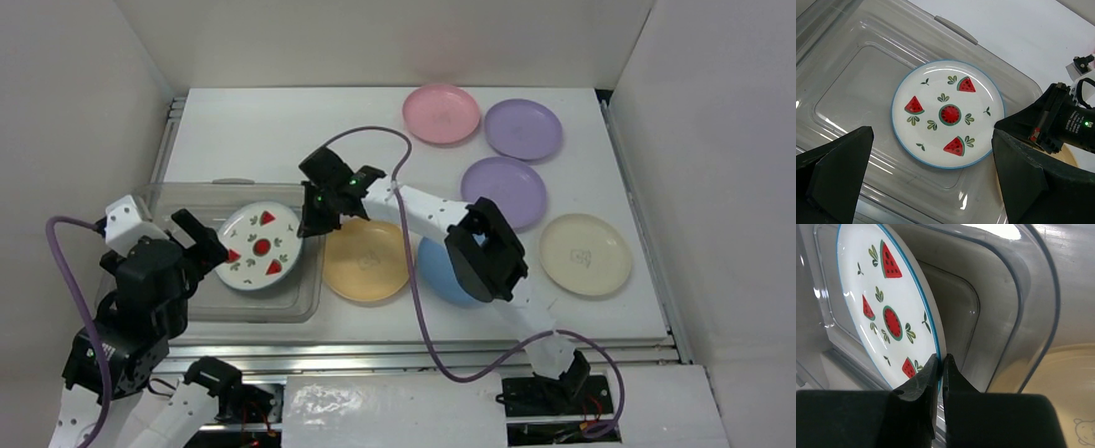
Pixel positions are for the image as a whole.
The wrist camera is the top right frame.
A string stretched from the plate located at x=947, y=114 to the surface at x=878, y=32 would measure 21.9cm.
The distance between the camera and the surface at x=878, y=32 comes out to 44.5cm.
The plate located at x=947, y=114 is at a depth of 41.6cm.
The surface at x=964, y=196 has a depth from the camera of 40.8cm.
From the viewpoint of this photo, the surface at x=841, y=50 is 41.2cm away.
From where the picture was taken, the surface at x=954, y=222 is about 39.1cm away.
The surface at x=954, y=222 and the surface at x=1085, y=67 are 33.1cm apart.
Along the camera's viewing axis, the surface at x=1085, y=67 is 33.8cm out.
